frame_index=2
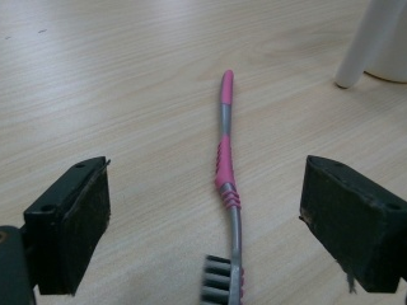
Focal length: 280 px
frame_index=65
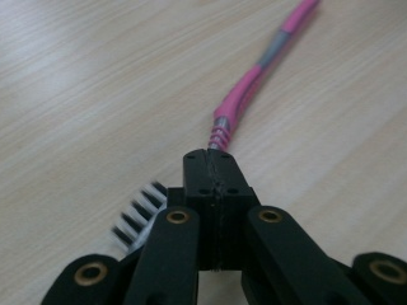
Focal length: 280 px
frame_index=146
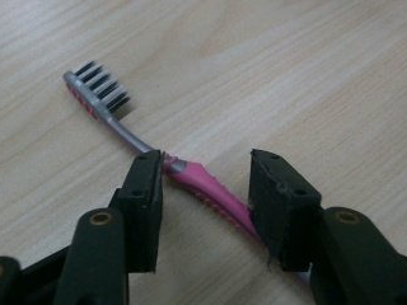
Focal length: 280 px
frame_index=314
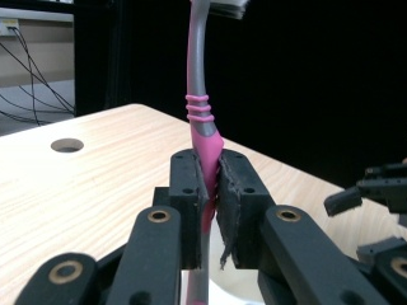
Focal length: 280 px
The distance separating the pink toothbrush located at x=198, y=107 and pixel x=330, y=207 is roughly 28 centimeters.
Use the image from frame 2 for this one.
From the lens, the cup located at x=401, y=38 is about 22 centimeters away.
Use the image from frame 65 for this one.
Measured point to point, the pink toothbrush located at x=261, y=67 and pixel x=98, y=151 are 9 centimeters apart.
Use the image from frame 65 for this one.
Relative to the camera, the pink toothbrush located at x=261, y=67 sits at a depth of 15 centimeters.
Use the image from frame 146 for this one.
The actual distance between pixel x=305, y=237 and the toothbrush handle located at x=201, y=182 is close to 5 centimeters.
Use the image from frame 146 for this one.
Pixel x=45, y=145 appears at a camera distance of 12 centimeters.
